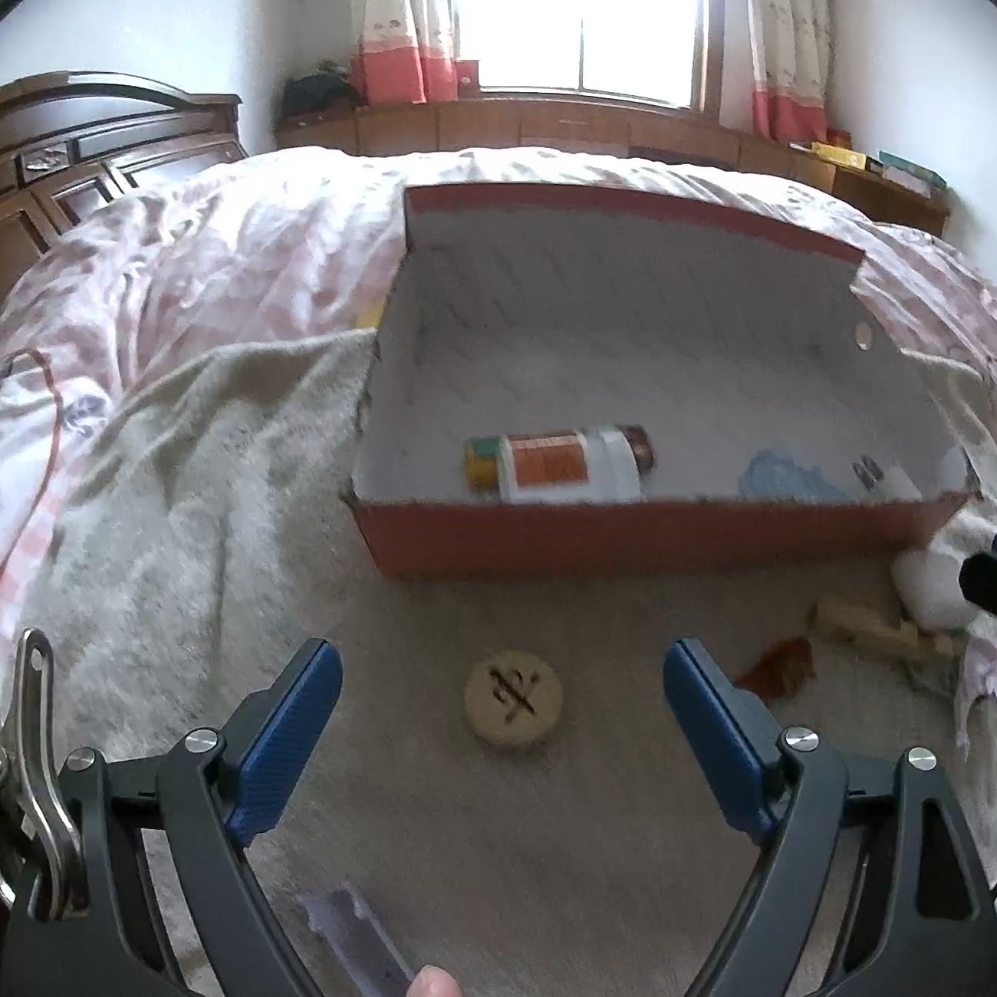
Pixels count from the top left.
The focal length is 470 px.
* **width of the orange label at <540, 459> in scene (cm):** 2.3
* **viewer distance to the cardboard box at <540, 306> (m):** 0.252
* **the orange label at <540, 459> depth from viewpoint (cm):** 15.0
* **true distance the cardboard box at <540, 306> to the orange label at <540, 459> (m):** 0.145
